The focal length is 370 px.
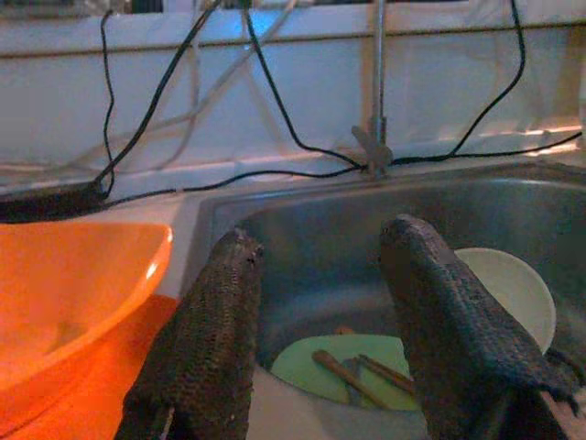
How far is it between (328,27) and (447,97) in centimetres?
22.6

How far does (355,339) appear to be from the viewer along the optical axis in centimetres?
47.1

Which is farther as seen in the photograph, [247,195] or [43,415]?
[247,195]

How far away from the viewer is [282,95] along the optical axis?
52.9 cm

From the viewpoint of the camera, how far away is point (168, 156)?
53.9 centimetres

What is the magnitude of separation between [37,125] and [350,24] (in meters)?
0.438

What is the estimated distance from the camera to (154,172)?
53.7cm

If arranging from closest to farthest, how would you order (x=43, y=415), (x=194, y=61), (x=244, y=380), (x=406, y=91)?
(x=244, y=380), (x=43, y=415), (x=194, y=61), (x=406, y=91)

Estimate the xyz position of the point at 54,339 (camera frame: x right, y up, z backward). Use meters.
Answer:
(-0.152, -0.073, -0.230)

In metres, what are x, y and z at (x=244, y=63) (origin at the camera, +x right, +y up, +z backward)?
(-0.074, 0.217, -0.505)

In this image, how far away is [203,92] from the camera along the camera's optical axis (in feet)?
1.663

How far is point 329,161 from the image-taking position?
1.884ft

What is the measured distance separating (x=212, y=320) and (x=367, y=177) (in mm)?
517

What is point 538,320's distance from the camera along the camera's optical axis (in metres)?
0.407

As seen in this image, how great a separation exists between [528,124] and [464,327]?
71.3 centimetres

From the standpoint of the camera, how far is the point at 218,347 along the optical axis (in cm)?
6.2

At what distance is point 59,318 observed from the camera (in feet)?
0.793

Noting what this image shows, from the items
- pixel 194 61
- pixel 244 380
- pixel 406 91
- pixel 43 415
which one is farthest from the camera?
pixel 406 91

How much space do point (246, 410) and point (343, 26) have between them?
0.531 meters

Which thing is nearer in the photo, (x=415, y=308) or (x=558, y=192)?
(x=415, y=308)

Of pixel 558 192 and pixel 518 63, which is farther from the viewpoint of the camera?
pixel 518 63

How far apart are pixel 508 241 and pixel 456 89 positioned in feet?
0.820

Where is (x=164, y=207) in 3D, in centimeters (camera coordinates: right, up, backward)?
(-17.9, 1.9, -49.5)
